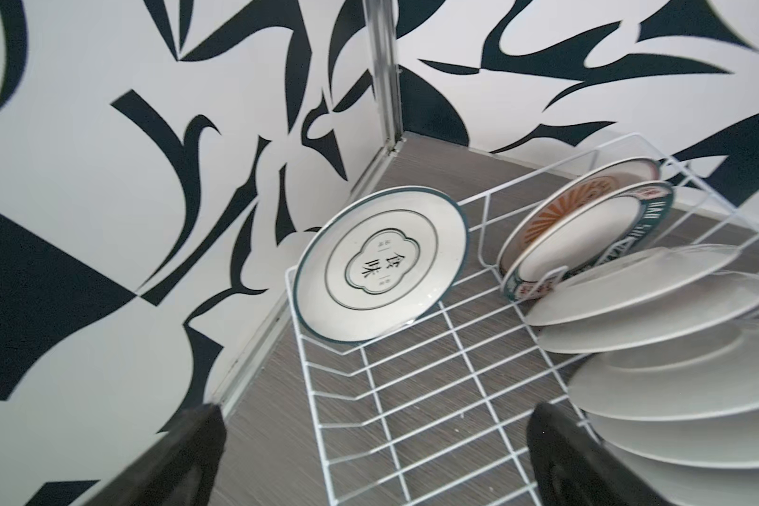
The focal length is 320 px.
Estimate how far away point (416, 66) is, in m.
0.525
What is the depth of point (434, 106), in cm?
56.4
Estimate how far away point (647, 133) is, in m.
0.433
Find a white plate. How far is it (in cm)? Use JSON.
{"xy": [380, 262], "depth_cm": 33.6}
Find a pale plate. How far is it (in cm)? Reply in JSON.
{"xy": [723, 294], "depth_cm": 22.9}
